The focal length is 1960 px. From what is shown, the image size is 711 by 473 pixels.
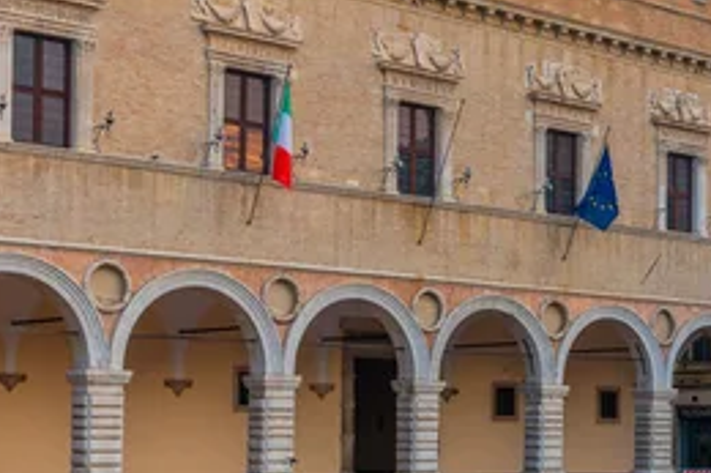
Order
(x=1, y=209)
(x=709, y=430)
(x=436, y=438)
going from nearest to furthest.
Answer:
(x=1, y=209) < (x=436, y=438) < (x=709, y=430)

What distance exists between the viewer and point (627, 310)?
4041 centimetres

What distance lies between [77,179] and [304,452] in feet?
31.5

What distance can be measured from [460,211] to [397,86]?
2767 millimetres

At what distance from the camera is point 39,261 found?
30.7 meters

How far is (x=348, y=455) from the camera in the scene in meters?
40.2

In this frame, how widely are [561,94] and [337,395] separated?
24.8 feet

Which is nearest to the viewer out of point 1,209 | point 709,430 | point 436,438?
point 1,209

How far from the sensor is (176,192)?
3259 cm

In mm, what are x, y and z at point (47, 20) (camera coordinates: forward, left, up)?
(31104, 4784, 3379)

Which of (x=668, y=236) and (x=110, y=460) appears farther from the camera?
(x=668, y=236)

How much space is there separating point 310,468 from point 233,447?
7.13 feet

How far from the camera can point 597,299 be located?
39.8 m

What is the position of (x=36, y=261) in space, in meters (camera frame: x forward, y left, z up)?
(30.68, 4.86, -0.37)

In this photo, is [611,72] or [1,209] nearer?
[1,209]

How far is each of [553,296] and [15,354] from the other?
10954 millimetres

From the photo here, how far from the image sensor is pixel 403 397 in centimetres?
3650

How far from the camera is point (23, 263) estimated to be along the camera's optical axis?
30.5 metres

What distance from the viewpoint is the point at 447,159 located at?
36815 mm

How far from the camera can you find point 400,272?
3596 cm

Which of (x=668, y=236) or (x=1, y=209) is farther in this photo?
(x=668, y=236)

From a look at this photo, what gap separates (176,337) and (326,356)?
14.5 ft

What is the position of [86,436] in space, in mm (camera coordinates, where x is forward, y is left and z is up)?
(31188, 4171, -3101)
